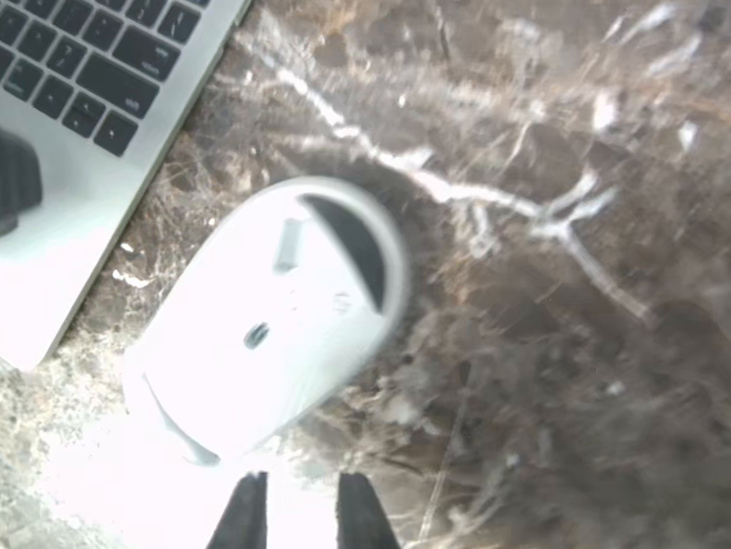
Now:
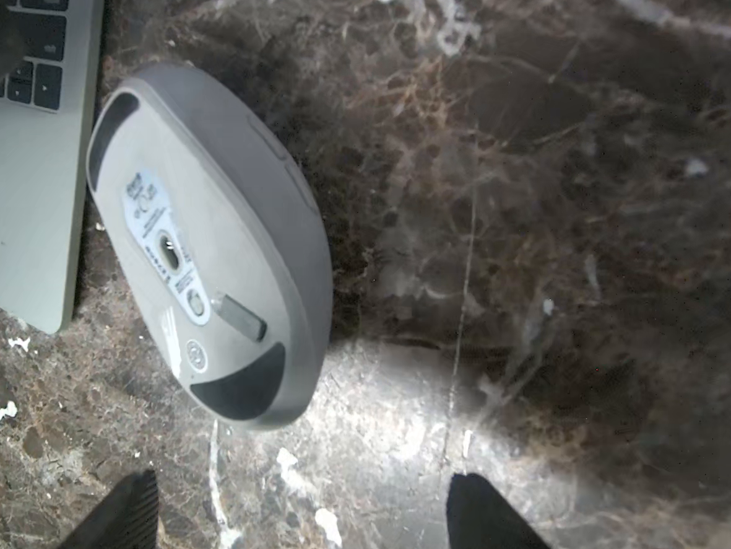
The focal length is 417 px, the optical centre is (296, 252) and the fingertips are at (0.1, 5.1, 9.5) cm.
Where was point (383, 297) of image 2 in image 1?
[387, 421]
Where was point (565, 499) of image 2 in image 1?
out of view
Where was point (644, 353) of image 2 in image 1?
[569, 511]
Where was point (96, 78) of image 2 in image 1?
[169, 147]
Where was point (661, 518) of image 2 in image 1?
out of view
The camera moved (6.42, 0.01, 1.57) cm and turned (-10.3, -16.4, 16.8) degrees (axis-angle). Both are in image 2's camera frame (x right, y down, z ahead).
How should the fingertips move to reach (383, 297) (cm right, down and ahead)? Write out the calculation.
In image 1: (387, 421)
Lens distortion: small
Without the rotation = (387, 421) rotated by (10.3, 16.4, -16.8) degrees = (554, 301)
Shift in x = 554 - 383 = 171 px
Pixels from centre = 554 - 296 = 258 px
Depth = (focal length * move right - pixels from centre * move ahead) / shift = (417 * 6.42 - 258 * 1.57) / 171 = (2677.14 - 405.06) / 171 = 2272.08 / 171 = 13.3 cm
Right of the camera = (x - centre x) * depth / focal length = (383 - 296) * 13.3 / 417 = 2.8 cm
Down from the camera = (y - centre y) * depth / focal length = (297 - 252) * 13.3 / 417 = 1.4 cm
From the fingertips = (right, down, depth) - fingertips = (2.8, 1.4, 13.3) - (0.1, 5.1, 9.5) = (2.7, -3.7, 3.8) cm
Between the fingers? no
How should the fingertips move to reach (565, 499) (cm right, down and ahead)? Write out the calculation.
In image 1: out of view, so can't triangulate
Depth by eye: about 11.7 cm
Right of the camera: about 7.6 cm
Down from the camera: about 6.5 cm
From the fingertips = (right, down, depth) - fingertips = (7.6, 6.5, 11.7) - (0.1, 5.1, 9.5) = (7.5, 1.4, 2.2) cm
Between the fingers? no
